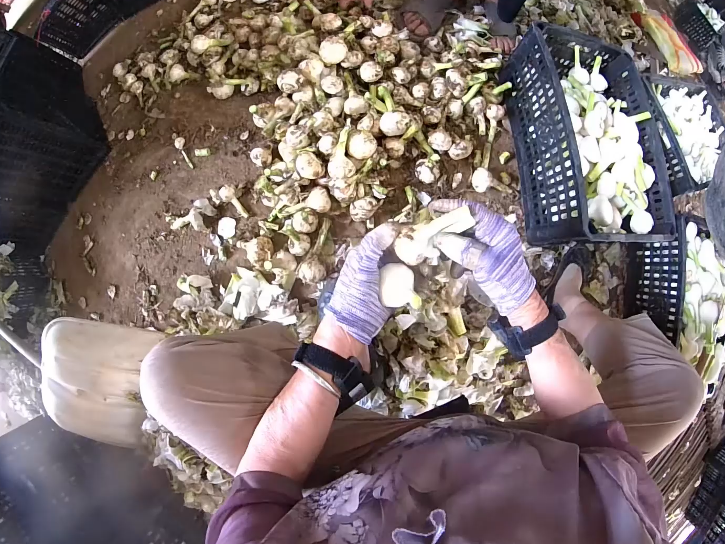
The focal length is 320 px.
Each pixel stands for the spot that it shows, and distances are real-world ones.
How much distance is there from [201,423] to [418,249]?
0.295 meters

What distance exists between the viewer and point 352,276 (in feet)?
1.036

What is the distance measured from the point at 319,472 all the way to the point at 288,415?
4.31 inches

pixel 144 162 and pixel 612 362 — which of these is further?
pixel 144 162

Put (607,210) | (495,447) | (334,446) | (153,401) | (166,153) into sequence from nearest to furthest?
1. (495,447)
2. (153,401)
3. (334,446)
4. (607,210)
5. (166,153)

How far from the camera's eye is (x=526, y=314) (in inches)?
11.80

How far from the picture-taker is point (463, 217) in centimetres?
30.3

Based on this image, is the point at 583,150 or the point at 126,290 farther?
the point at 126,290

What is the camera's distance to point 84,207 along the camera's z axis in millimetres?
680

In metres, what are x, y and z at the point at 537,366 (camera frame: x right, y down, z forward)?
(0.190, 0.100, 0.300)

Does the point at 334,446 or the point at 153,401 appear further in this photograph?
the point at 334,446

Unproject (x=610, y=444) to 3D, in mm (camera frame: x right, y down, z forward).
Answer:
(242, 164, 205)

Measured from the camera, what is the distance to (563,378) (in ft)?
0.916

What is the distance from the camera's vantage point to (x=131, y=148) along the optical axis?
66.9 centimetres

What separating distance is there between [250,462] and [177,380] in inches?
4.46

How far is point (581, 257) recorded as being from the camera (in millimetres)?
618

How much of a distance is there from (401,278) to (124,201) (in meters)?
0.790

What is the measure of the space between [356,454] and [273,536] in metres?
0.187

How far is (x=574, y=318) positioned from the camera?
520 mm

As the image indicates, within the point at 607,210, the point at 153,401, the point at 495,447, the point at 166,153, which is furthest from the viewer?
the point at 166,153

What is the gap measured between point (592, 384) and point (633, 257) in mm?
601

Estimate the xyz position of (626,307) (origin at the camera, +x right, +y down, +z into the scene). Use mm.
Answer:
(707, 91, 639)

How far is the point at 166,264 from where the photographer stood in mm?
677
